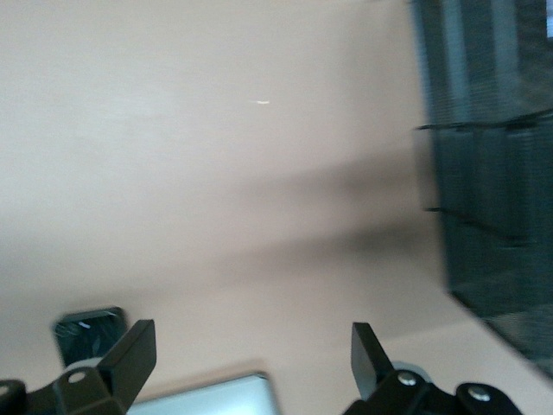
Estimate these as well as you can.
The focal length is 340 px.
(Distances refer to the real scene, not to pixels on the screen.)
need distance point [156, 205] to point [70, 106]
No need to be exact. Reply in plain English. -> That's roughly 127 mm.
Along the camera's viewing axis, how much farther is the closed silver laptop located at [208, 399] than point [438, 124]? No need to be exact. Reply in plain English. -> Depth difference is 64 mm.
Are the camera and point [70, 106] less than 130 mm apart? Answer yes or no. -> no
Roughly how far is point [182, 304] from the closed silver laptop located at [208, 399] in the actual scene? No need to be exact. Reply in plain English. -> That's roughly 120 mm.
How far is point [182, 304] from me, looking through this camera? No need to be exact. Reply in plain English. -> Estimated at 373 mm.
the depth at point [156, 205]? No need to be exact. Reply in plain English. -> About 350 mm from the camera.
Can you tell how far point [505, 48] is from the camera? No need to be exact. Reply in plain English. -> 221 mm.
